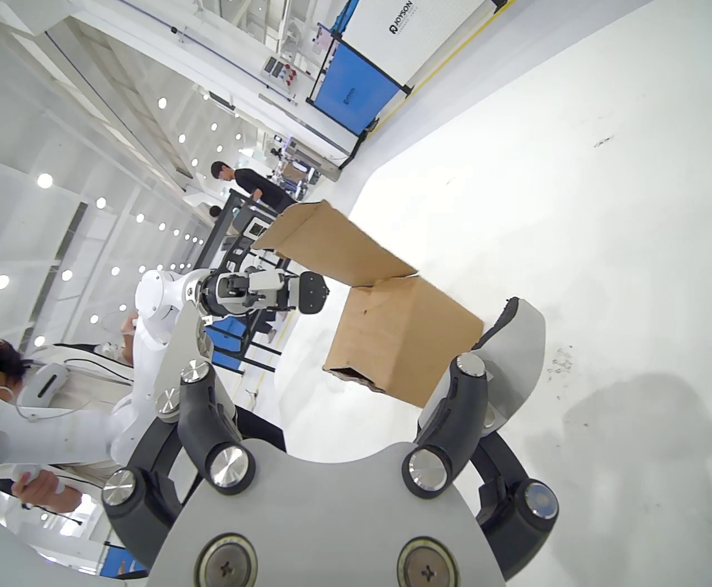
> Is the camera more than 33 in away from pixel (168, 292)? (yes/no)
No.
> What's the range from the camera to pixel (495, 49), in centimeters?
Around 168.4 cm.
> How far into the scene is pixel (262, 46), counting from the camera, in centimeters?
The camera is 355.7 cm from pixel (262, 46).
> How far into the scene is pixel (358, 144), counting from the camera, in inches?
I'd estimate 164.8 in.
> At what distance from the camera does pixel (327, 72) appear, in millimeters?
3261 mm, roughly.
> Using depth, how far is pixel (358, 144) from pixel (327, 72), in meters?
Around 1.123 m, point to point.
